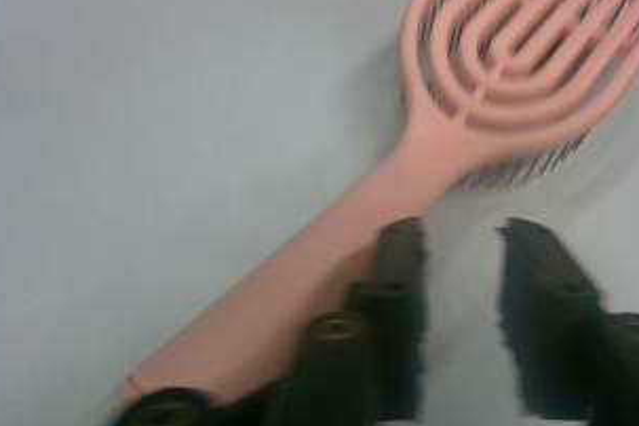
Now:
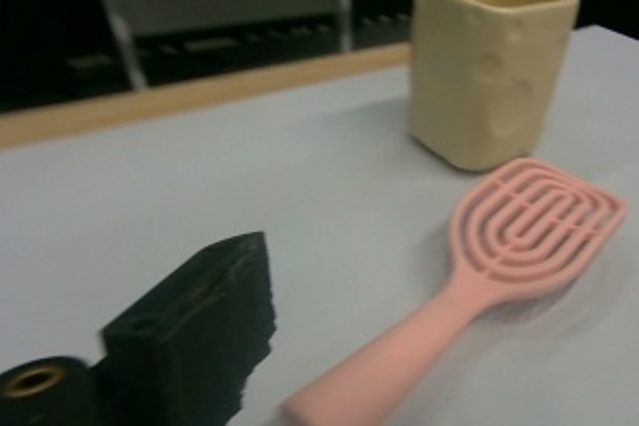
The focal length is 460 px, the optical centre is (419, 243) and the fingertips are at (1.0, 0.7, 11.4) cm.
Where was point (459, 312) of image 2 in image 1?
[422, 183]
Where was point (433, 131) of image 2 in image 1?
out of view
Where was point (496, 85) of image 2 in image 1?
out of view
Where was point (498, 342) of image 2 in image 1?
[481, 220]
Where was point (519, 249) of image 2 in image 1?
[513, 76]
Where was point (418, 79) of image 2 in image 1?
out of view
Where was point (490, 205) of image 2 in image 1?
out of view
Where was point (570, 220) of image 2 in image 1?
[592, 23]
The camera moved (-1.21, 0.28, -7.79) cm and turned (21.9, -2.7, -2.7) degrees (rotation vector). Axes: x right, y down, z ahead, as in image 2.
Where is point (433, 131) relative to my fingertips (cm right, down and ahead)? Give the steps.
Match in image 1: out of view, so can't triangulate
Depth ≈ 32.1 cm
Right of the camera = (x − centre x) × depth ÷ focal length = (433 − 419) × 32.1 ÷ 460 = 1.0 cm
Down from the camera = (y − centre y) × depth ÷ focal length = (131 − 243) × 32.1 ÷ 460 = -7.8 cm
From the fingertips = (right, down, depth) − fingertips = (1.0, -7.8, 32.1) − (1.0, 0.7, 11.4) = (0.0, -8.5, 20.7) cm
Is that point where the fingertips would close? no
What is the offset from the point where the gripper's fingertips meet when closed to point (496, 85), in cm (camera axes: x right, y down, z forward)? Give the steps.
Match in image 1: out of view, so can't triangulate
Depth ≈ 27.5 cm
Right of the camera = (x − centre x) × depth ÷ focal length = (496 − 419) × 27.5 ÷ 460 = 4.6 cm
Down from the camera = (y − centre y) × depth ÷ focal length = (85 − 243) × 27.5 ÷ 460 = -9.4 cm
From the fingertips = (right, down, depth) − fingertips = (4.6, -9.4, 27.5) − (1.0, 0.7, 11.4) = (3.6, -10.1, 16.1) cm
Is that point where the fingertips would close? no
